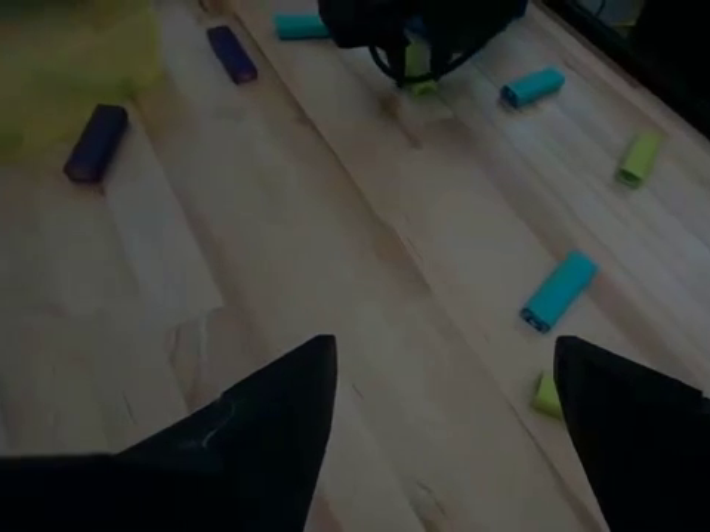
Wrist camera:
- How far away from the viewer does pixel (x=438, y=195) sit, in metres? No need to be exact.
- About 0.42 metres.
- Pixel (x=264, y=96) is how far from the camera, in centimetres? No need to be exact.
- About 48 centimetres.
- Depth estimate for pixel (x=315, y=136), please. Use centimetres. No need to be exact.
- About 45 centimetres.
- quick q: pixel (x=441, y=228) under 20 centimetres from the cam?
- Nope.
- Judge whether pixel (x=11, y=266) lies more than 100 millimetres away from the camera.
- Yep.
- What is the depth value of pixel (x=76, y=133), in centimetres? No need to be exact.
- About 43 centimetres.
